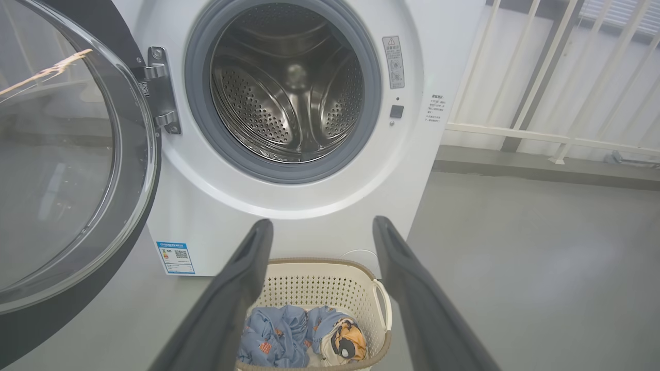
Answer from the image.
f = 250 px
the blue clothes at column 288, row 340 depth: 48.5 cm
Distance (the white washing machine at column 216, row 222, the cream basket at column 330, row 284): 28.3 cm
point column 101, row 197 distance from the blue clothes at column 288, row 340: 39.3 cm
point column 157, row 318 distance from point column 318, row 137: 51.2 cm
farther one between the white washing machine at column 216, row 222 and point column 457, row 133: point column 457, row 133
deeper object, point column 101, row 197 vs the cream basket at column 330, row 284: the cream basket at column 330, row 284
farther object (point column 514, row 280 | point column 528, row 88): point column 528, row 88
